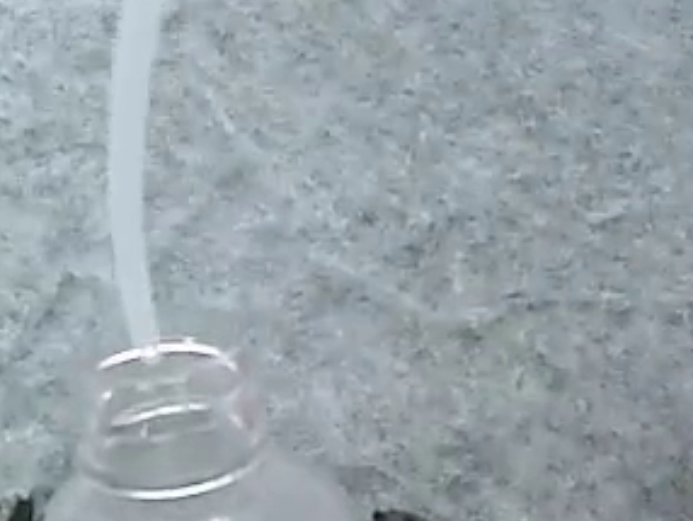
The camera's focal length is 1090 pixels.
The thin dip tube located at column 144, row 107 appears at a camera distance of 11.5 inches.
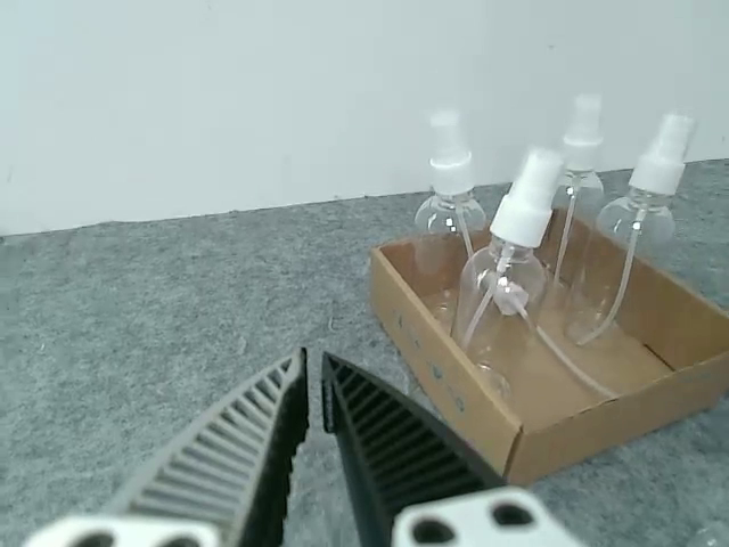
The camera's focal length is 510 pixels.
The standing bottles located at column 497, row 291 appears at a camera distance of 10.6 inches.
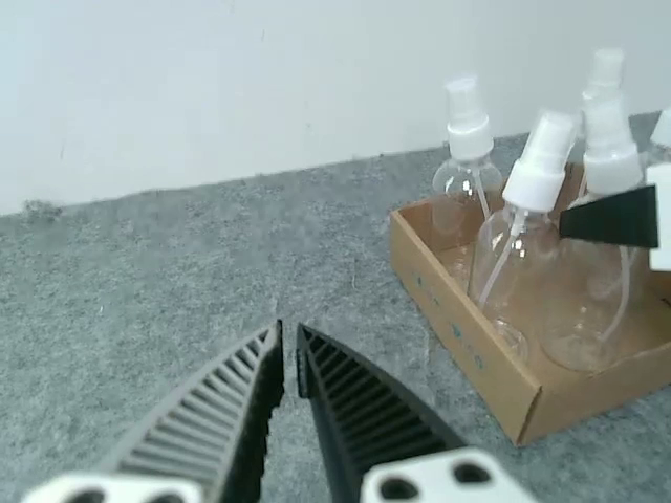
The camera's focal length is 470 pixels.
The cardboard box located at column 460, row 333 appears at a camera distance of 10.8 inches.
